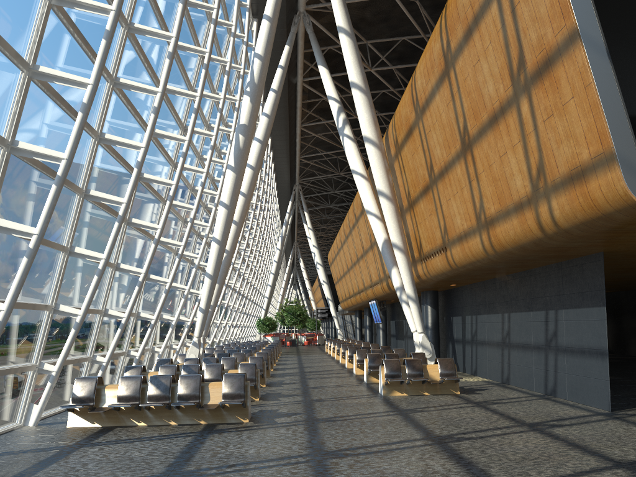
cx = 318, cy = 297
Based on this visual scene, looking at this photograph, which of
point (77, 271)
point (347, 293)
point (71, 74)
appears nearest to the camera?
point (71, 74)

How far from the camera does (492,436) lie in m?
8.30

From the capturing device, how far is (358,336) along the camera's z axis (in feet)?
148

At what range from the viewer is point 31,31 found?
7.65 m

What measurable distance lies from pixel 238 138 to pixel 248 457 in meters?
11.8

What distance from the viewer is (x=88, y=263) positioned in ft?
37.7

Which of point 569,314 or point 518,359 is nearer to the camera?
point 569,314

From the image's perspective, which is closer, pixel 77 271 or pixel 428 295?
pixel 77 271

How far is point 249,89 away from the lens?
16474 mm

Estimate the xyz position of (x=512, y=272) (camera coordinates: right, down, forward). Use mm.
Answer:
(5104, -671, 14355)

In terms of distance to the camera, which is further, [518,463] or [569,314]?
[569,314]

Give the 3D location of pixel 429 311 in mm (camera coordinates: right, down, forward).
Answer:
(4335, 526, 21291)

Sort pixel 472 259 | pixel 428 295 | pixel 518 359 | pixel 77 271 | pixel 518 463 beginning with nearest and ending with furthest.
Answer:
pixel 518 463 → pixel 77 271 → pixel 472 259 → pixel 518 359 → pixel 428 295

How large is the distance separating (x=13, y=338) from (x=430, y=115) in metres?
9.86

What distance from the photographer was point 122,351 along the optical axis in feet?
50.1

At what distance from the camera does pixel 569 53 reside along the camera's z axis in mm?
7089

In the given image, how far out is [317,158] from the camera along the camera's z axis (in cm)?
4982

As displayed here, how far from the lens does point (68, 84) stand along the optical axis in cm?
772

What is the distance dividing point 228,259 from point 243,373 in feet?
31.1

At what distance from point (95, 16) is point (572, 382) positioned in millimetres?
11570

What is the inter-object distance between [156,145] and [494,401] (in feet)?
33.8

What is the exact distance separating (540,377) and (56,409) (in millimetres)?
11043

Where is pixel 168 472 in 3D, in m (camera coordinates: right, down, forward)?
(-1.80, 2.10, 6.58)
